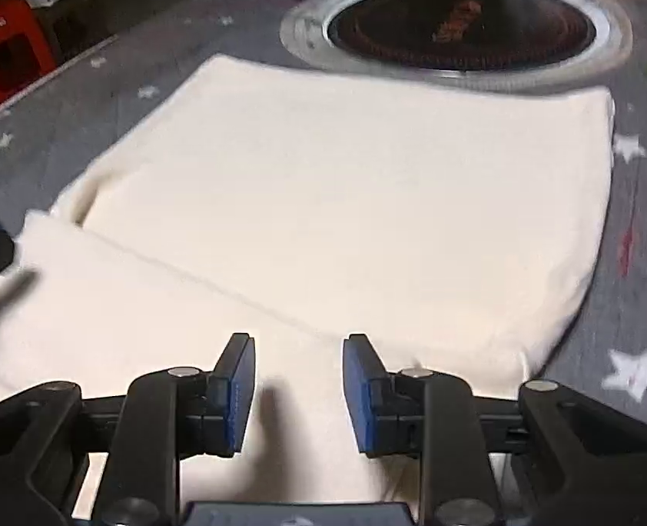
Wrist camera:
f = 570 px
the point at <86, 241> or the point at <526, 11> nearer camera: The point at <86, 241>.
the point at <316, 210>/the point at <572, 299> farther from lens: The point at <316, 210>.
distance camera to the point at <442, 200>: 25.6 cm.
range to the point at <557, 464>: 6.7 cm.
